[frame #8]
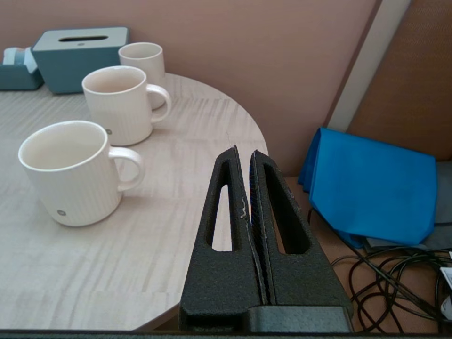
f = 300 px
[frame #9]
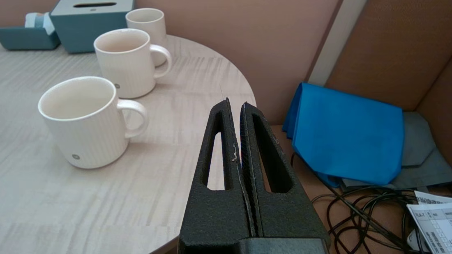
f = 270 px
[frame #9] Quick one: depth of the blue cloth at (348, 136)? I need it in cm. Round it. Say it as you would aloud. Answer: seventy-one centimetres
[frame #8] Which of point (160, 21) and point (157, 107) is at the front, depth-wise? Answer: point (157, 107)
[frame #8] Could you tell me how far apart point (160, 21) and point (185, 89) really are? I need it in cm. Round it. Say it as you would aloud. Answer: sixteen centimetres
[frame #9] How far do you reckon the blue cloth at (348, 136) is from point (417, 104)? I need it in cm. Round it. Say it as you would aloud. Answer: twenty-nine centimetres
